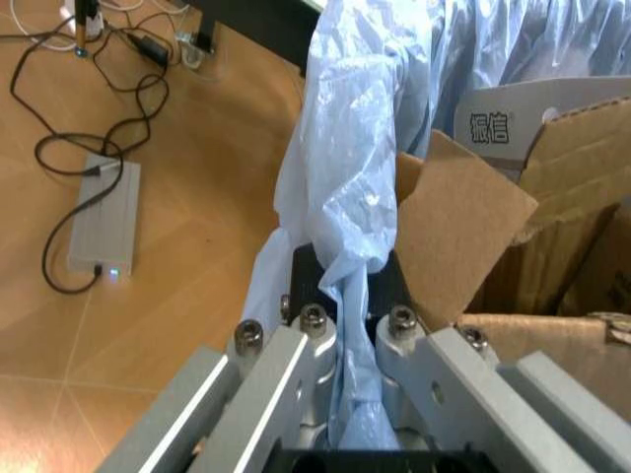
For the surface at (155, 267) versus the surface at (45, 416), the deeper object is the surface at (155, 267).
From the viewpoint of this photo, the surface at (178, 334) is 853 millimeters away.
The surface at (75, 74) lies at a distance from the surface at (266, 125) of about 672 millimeters.
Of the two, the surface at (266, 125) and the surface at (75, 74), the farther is the surface at (266, 125).
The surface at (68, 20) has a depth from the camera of 1083 millimeters.
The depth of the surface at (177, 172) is 1059 millimeters.
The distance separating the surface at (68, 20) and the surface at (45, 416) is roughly 982 millimeters.
